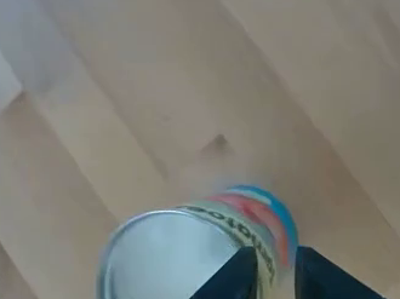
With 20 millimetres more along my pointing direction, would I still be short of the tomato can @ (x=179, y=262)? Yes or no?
Yes.

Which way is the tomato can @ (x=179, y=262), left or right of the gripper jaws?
For the tomato can @ (x=179, y=262), it's left.

